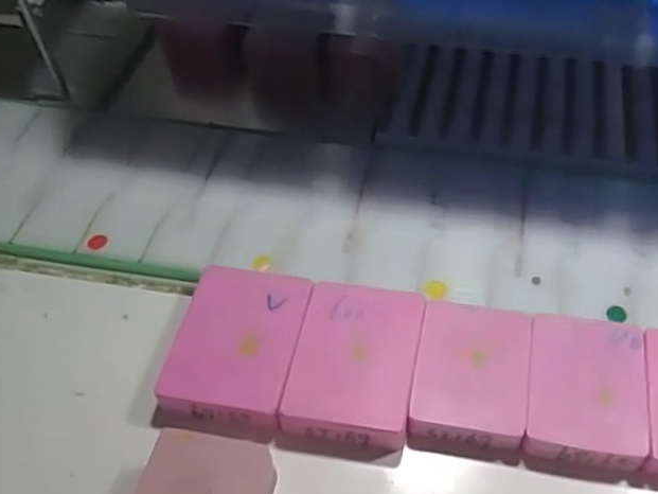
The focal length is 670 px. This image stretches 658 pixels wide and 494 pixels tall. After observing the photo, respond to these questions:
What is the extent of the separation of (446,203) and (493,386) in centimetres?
12.8

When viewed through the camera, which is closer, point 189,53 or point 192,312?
point 192,312

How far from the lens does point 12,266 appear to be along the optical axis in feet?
1.303

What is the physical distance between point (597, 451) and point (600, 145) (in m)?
0.224

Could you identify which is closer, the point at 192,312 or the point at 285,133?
the point at 192,312

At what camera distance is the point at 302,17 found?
17.46 inches

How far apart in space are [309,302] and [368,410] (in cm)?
6.6

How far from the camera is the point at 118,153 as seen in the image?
44.1cm

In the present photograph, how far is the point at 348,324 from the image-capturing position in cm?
33.0

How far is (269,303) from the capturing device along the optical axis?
34.1 cm

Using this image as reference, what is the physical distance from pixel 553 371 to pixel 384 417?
0.084 metres

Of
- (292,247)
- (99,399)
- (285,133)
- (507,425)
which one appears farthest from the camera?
(285,133)

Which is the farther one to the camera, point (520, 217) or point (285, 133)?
point (285, 133)

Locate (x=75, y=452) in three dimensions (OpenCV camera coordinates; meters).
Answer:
(-0.116, 0.095, 0.321)

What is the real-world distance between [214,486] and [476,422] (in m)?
0.117

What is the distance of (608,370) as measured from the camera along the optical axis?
30.4 cm

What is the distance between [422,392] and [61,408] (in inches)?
6.84

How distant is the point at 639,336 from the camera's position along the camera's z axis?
0.314m

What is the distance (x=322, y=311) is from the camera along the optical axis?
336mm

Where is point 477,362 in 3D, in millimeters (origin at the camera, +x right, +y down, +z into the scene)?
(71, 55, 313)

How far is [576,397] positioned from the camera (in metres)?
0.298

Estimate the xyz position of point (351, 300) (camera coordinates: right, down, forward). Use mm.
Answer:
(12, 27, 340)

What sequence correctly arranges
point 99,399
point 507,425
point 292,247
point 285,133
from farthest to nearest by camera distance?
point 285,133 → point 292,247 → point 99,399 → point 507,425
